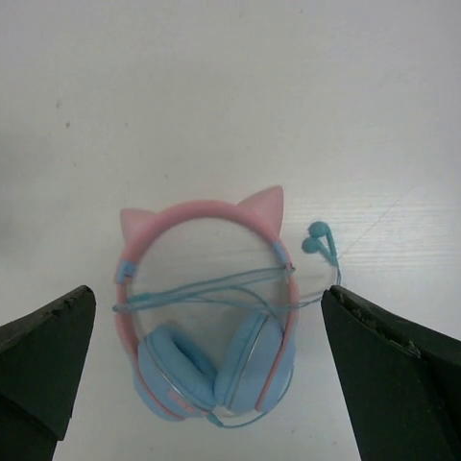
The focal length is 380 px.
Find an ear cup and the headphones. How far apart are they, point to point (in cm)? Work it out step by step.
Ear cup: pixel (254, 346), depth ≈ 30.4 cm
Headphones: pixel (180, 384), depth ≈ 31.0 cm
Gap in the image plane ≈ 6.9 cm
Depth gap = 31.0 - 30.4 = 0.6 cm
Distance = √(gap in the image plane² + depth gap²) = √(6.9² + 0.6²) = 6.9 cm
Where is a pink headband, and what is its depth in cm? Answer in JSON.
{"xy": [258, 211], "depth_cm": 37.6}
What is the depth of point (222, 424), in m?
0.375
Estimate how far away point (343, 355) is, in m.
0.127
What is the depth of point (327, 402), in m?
0.357
